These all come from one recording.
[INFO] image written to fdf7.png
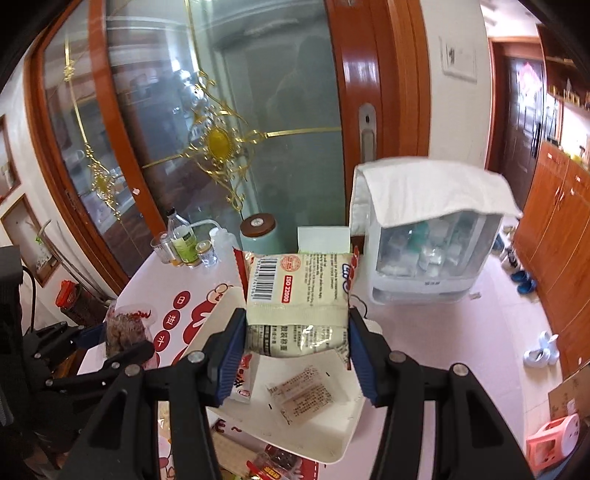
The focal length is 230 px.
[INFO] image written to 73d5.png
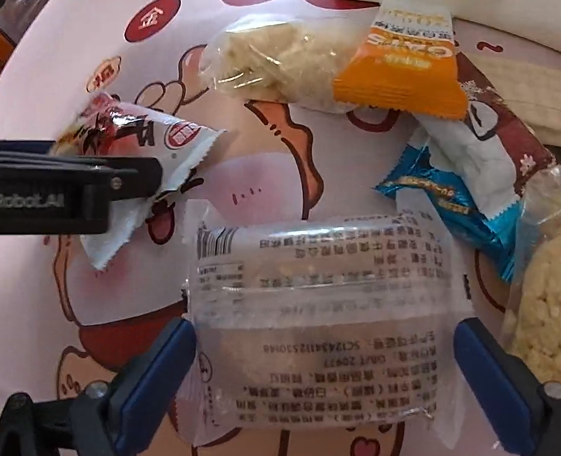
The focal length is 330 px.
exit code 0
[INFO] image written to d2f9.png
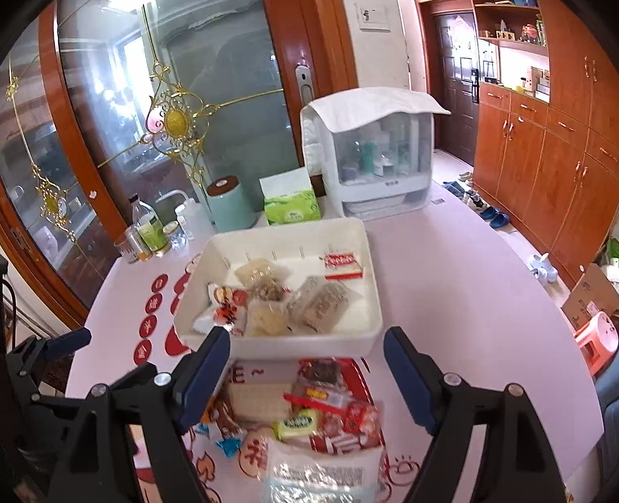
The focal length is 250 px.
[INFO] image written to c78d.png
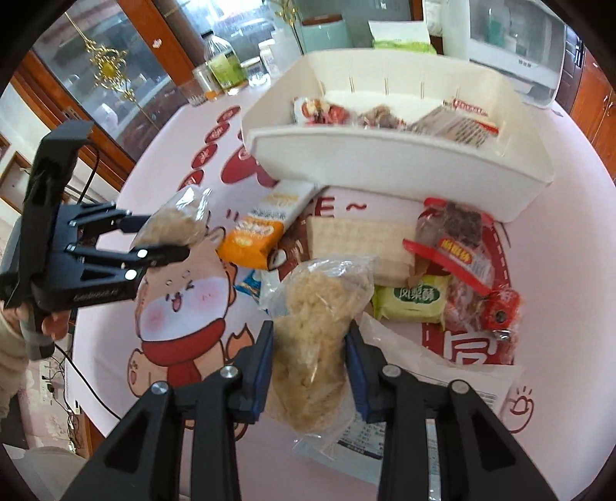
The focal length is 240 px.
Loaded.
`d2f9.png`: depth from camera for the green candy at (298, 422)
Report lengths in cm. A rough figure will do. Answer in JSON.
{"result_cm": 25}
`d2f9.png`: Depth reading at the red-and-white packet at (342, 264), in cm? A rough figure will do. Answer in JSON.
{"result_cm": 44}
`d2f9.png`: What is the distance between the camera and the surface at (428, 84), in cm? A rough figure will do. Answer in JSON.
{"result_cm": 219}
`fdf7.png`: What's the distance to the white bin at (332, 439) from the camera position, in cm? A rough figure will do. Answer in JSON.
{"result_cm": 27}
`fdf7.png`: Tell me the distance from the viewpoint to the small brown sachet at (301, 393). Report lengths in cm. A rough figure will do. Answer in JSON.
{"result_cm": 31}
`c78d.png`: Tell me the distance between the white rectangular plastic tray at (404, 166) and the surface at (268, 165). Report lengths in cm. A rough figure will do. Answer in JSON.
{"result_cm": 14}
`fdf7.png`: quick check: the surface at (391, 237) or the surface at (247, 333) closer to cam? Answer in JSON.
{"result": "surface at (247, 333)"}
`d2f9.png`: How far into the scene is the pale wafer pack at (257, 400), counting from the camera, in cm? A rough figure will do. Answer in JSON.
{"result_cm": 28}
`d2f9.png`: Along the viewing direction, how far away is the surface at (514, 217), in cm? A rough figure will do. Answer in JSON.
{"result_cm": 139}
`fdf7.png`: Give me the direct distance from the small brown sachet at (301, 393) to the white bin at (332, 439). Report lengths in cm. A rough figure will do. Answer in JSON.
{"result_cm": 10}
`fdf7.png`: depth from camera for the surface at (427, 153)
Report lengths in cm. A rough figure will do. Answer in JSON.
{"result_cm": 37}
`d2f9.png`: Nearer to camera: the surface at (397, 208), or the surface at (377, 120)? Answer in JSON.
{"result": "surface at (377, 120)"}
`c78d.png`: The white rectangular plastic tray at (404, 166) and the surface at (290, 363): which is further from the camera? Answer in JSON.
{"result": "white rectangular plastic tray at (404, 166)"}
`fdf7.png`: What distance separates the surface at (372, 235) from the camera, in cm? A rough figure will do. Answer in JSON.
{"result_cm": 39}
